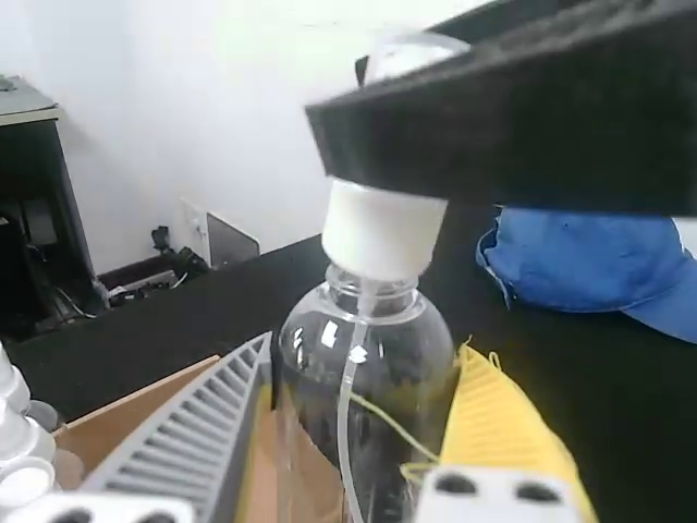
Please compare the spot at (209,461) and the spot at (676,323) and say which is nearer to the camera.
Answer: spot at (209,461)
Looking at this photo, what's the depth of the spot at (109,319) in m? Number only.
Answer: 0.498
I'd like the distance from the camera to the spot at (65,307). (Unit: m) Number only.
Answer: 1.649
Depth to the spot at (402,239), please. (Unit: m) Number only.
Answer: 0.097
